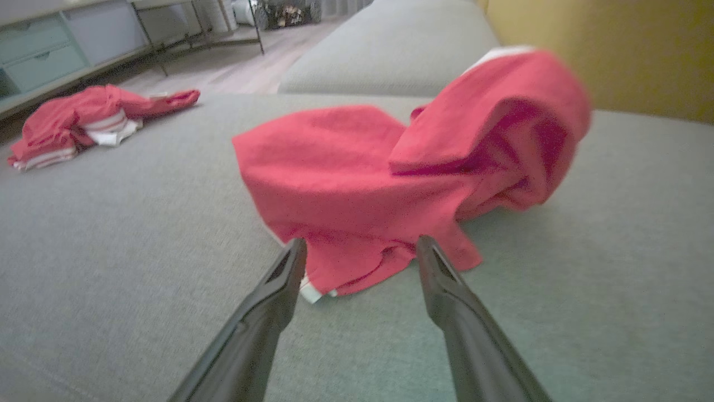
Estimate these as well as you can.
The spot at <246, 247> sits 22.8 cm from the camera.
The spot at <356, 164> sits 18.6 cm from the camera.
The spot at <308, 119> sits 19.9 cm from the camera.
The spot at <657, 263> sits 18.5 cm from the camera.
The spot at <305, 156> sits 18.2 cm from the camera.
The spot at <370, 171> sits 18.1 cm from the camera.
